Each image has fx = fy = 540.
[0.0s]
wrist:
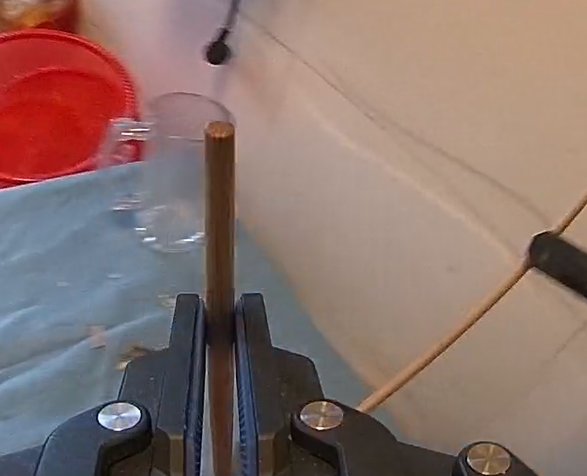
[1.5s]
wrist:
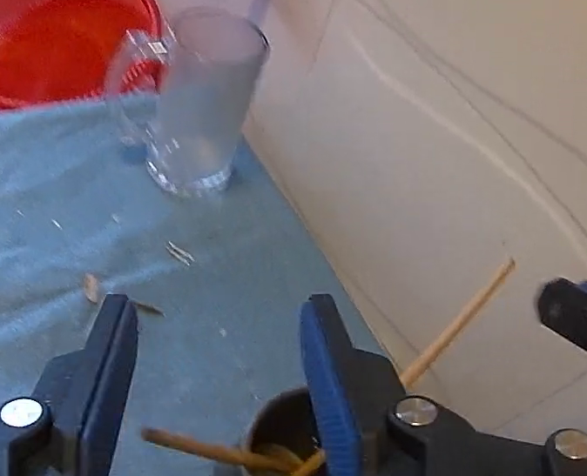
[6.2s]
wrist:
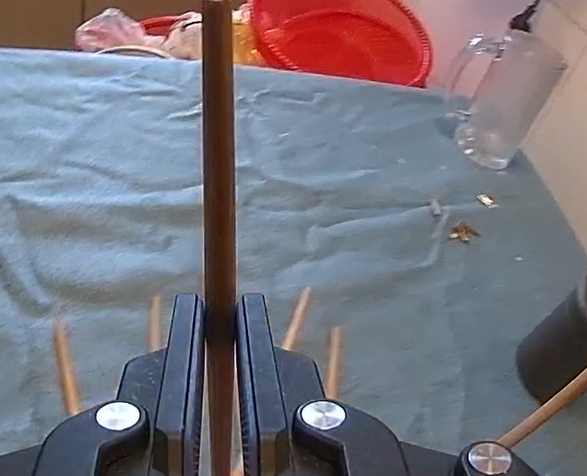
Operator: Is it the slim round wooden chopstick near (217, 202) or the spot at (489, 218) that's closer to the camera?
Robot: The slim round wooden chopstick near (217, 202)
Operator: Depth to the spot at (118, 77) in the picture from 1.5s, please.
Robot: 39.9 centimetres
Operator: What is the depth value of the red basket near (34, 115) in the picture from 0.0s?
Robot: 85.1 centimetres
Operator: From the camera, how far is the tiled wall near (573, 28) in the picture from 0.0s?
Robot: 36.1 centimetres
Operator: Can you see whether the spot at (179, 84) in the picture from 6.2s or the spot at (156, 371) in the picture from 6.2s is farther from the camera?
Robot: The spot at (179, 84) in the picture from 6.2s
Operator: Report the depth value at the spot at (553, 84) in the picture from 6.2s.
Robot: 53.2 centimetres
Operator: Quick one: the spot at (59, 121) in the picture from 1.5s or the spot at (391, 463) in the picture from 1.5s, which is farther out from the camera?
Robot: The spot at (59, 121) in the picture from 1.5s
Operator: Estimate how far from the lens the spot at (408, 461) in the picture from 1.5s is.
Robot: 7.9 centimetres
